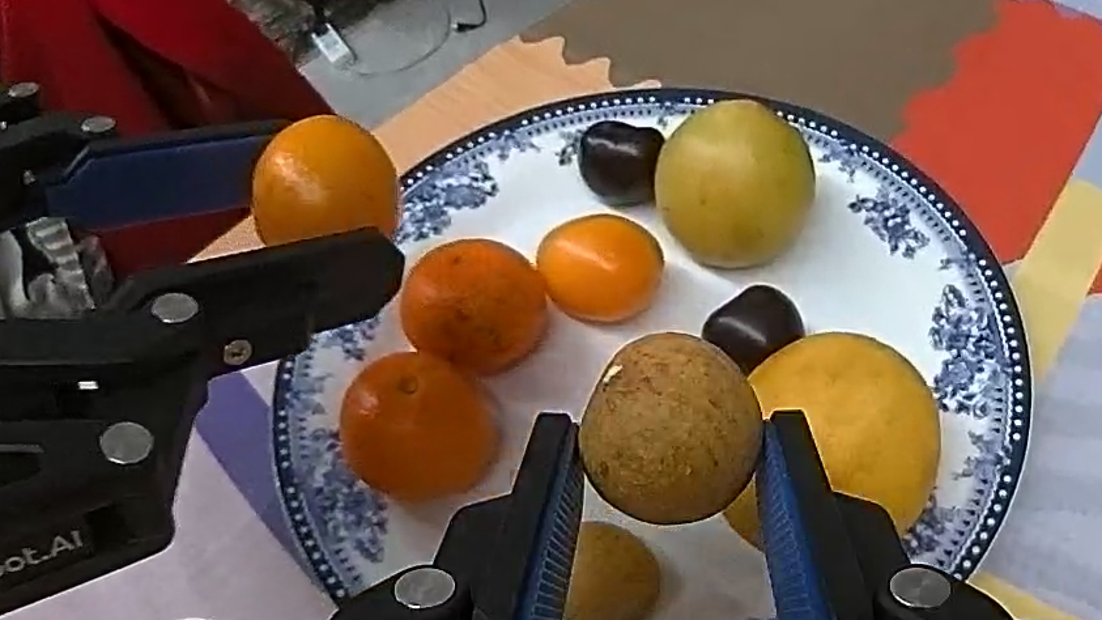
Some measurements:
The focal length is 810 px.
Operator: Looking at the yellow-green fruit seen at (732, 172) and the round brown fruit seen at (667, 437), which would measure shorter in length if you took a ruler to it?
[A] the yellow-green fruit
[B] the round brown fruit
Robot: B
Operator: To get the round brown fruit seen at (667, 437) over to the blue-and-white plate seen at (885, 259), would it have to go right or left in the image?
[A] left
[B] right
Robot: B
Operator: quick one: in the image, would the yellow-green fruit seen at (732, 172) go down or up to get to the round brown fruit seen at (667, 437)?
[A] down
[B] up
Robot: A
